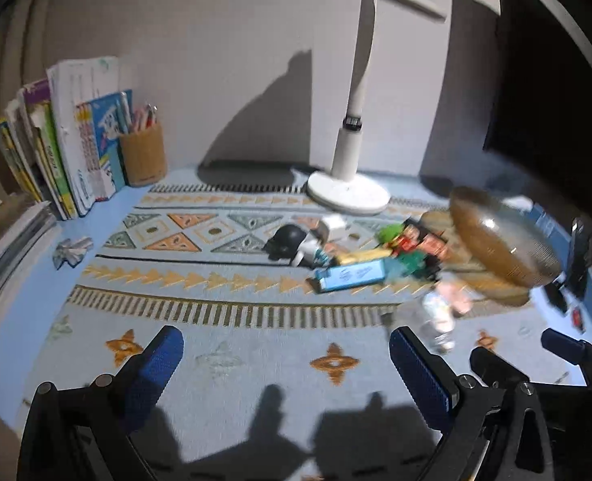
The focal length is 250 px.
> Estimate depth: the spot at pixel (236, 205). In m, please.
Somewhere near 0.396 m.
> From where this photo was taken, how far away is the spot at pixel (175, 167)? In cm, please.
Close to 50.9 cm.
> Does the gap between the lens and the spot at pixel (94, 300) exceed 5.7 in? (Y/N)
Y
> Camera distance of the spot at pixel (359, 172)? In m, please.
0.537 m from the camera.
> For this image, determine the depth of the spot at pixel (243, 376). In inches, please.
Its depth is about 7.1 in.
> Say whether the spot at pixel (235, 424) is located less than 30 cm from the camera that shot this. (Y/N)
Y
